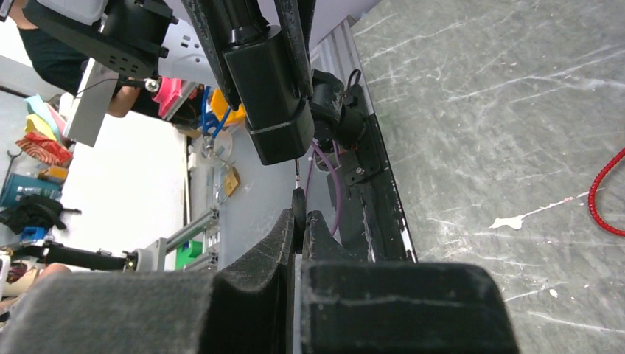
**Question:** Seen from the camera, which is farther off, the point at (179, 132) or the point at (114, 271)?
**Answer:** point at (179, 132)

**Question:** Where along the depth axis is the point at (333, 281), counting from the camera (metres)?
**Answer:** 0.03

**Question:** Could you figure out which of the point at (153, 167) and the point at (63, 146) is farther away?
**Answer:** point at (153, 167)

